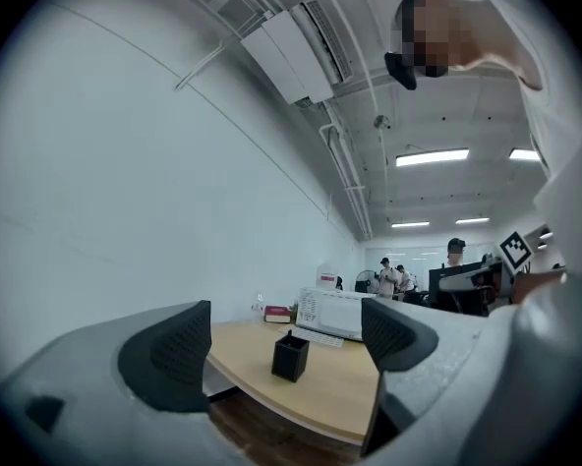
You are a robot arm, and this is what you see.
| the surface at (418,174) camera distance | 3.11m |
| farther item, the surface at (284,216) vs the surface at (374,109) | the surface at (374,109) |
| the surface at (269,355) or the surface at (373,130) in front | the surface at (269,355) |
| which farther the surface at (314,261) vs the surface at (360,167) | the surface at (360,167) |
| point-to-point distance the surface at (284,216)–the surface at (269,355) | 1.25m |
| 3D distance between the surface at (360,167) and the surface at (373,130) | 0.83m |
